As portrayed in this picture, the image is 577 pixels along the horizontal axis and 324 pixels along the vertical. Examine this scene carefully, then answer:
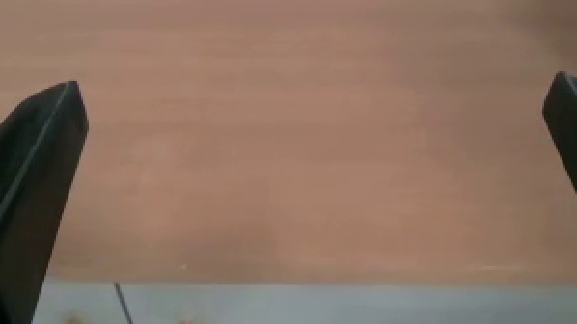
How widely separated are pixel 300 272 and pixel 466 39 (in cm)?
26.8

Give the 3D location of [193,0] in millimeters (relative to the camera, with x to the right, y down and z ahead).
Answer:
(-87, -148, 567)

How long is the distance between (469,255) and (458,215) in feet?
0.099

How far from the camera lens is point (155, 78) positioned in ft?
1.618

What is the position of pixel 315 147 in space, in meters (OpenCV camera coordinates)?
(0.019, -0.011, 0.441)

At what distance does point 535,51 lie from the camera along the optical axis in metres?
0.515

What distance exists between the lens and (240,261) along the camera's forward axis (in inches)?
14.81

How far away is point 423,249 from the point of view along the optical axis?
15.06 inches

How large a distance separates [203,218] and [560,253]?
0.216 meters

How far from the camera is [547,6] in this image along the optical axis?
1.839ft

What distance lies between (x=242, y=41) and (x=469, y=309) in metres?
0.276

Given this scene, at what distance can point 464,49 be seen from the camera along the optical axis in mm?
517

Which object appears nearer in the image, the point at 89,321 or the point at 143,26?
the point at 89,321

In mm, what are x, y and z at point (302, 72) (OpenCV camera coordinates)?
(10, -72, 496)

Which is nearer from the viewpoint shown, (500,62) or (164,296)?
(164,296)

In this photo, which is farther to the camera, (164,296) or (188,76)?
(188,76)

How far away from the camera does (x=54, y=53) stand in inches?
20.30

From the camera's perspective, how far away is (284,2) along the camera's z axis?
0.567 metres

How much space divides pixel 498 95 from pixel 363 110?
10.5 centimetres

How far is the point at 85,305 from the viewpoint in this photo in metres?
0.390

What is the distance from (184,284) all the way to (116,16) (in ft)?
0.951
